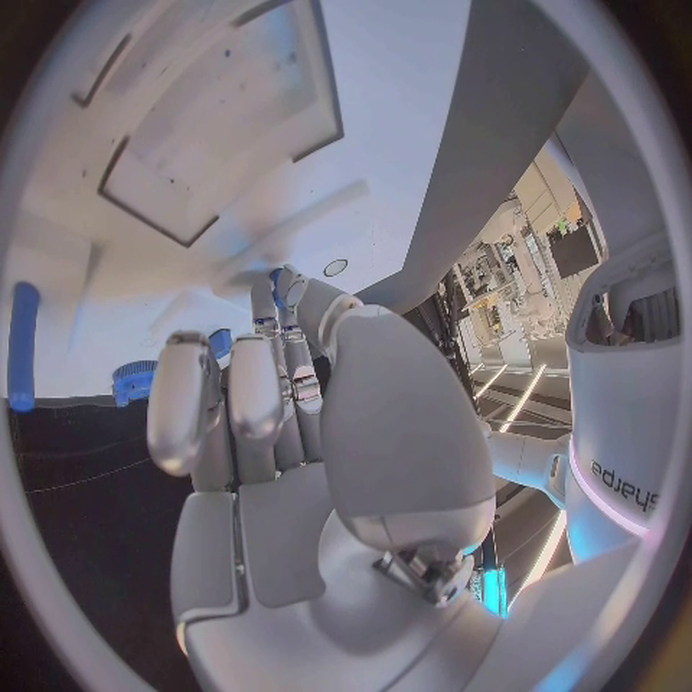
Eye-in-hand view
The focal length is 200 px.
- the point at column 255, row 265 z distance from camera (cm): 11.4
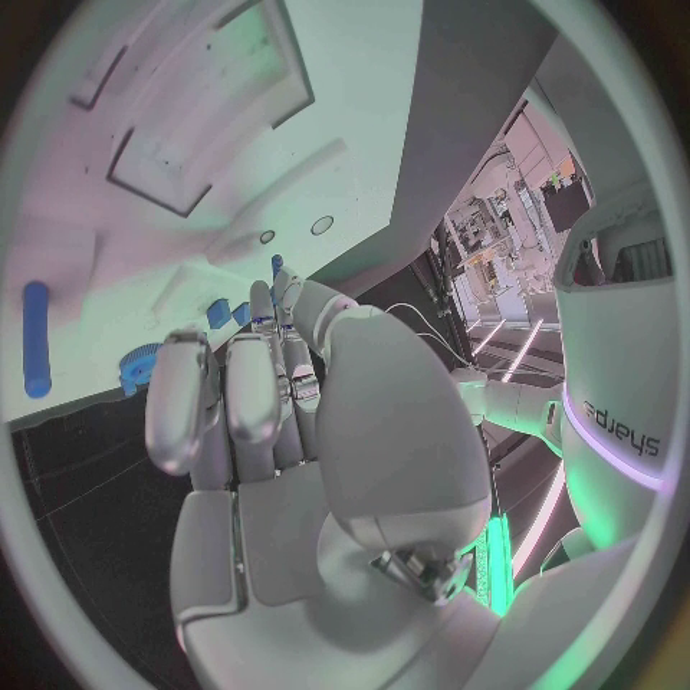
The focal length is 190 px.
- the point at column 352, row 144 z distance from camera (cm): 9.7
